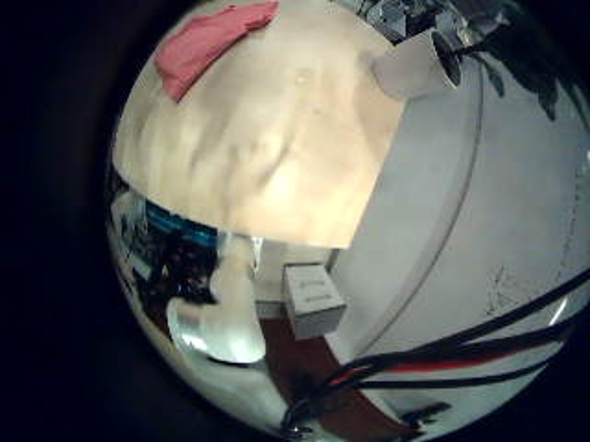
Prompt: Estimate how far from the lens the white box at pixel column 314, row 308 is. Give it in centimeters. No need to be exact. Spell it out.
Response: sixty-nine centimetres

